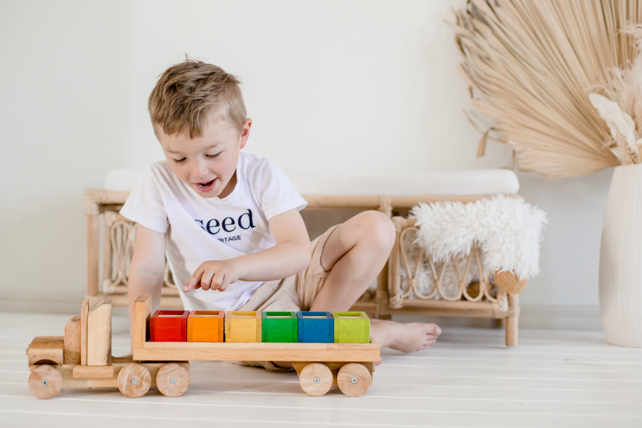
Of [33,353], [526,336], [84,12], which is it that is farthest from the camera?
[84,12]

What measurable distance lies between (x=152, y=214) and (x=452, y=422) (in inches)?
23.8

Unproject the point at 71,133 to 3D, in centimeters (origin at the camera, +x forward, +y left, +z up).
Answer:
(166, 77, 25)

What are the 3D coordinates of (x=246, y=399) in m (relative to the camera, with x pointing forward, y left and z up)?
(0.75, 0.10, -0.26)

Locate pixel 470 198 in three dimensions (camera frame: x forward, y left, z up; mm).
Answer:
(1202, -338, 35)

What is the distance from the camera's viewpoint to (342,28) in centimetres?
159

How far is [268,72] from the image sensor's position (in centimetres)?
162

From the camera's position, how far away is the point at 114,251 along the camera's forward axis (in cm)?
129

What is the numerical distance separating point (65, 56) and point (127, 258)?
78 centimetres

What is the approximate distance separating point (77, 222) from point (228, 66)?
0.67 metres

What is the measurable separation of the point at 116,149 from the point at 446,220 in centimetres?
105

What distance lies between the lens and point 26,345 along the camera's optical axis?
1.12 meters

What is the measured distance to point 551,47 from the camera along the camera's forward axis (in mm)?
1445

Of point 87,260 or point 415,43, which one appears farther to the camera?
point 415,43

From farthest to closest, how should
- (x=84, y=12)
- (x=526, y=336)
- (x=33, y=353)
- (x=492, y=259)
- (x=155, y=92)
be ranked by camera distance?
(x=84, y=12) > (x=526, y=336) > (x=492, y=259) > (x=155, y=92) > (x=33, y=353)

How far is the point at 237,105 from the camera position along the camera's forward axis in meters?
0.91

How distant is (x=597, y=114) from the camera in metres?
1.37

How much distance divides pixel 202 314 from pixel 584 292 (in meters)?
1.20

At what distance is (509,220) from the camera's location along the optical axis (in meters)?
1.13

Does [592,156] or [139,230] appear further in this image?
[592,156]

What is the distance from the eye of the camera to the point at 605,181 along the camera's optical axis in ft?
4.94

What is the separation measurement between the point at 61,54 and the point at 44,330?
2.82ft

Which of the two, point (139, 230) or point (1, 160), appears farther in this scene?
point (1, 160)
